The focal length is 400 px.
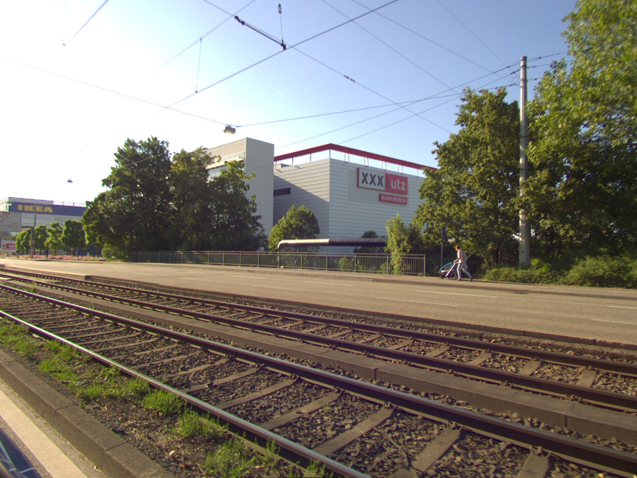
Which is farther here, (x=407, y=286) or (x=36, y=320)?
(x=407, y=286)

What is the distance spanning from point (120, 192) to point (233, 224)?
15.5 meters

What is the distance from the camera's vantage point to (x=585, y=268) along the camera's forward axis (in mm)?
18312

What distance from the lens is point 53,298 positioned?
42.0 feet

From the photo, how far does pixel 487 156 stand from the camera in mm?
23337

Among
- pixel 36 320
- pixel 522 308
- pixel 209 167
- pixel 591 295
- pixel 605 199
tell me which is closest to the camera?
pixel 36 320

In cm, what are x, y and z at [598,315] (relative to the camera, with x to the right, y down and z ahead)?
(730, 195, 1055)

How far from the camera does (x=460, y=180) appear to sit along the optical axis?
24885 millimetres

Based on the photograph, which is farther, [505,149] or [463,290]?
[505,149]

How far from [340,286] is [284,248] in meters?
36.1

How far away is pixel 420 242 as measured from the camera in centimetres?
2374

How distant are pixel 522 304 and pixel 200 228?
41.4m

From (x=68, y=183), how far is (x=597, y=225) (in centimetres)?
4252

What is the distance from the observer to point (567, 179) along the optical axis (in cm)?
2015

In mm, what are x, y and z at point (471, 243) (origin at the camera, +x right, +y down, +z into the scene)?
(10361, 290, 27119)

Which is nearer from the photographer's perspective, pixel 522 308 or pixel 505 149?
pixel 522 308

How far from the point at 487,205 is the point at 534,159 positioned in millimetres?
7396

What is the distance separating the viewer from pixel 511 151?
21.1m

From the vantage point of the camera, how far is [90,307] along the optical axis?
426 inches

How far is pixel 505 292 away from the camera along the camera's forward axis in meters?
16.4

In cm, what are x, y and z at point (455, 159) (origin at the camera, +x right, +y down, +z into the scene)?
(813, -458, 2377)

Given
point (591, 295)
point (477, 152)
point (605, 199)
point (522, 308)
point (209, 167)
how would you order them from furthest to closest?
point (209, 167) > point (477, 152) > point (605, 199) > point (591, 295) > point (522, 308)

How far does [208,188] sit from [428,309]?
147 feet
